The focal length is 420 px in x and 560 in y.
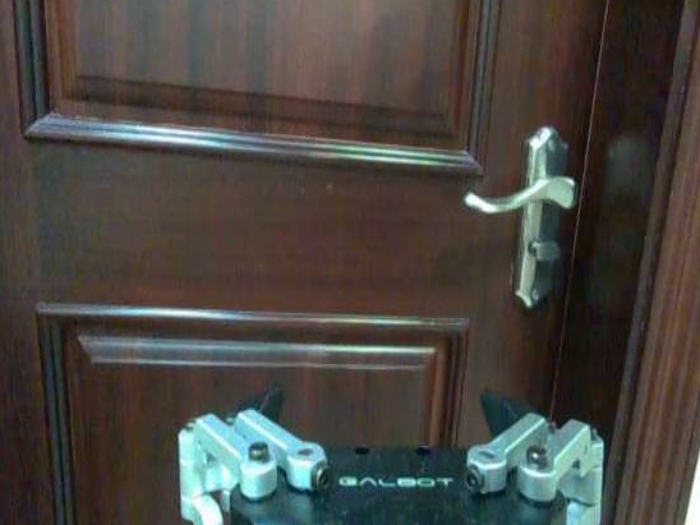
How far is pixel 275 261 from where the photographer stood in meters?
0.46

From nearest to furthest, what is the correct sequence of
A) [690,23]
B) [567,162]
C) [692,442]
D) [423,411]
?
[690,23], [692,442], [567,162], [423,411]

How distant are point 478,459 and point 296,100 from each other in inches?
13.92

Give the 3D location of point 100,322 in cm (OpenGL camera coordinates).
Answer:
(-26.5, -4.8, -45.0)

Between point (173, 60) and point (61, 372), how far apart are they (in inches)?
10.91

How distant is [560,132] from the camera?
0.46 meters

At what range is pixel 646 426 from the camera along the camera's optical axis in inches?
15.49

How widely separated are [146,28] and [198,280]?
0.628 ft

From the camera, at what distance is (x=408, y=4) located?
1.388 feet

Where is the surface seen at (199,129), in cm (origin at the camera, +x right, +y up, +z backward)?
(-15.1, 10.0, -42.5)

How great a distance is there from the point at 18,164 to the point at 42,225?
48 mm

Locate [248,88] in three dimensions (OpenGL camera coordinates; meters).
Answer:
(-0.102, 0.131, -0.422)

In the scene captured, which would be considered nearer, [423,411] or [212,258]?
[212,258]

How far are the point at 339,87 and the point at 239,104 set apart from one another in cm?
10.2

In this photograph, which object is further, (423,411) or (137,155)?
(423,411)

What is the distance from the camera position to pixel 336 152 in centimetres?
44.1

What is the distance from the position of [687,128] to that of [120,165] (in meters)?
0.53

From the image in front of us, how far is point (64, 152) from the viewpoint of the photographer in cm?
41.7

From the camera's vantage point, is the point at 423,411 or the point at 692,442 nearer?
the point at 692,442

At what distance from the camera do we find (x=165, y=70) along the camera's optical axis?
0.41 meters

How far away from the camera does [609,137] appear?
1.397 feet

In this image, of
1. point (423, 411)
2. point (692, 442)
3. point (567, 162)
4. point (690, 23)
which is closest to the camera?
point (690, 23)

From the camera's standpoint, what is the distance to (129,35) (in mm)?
404
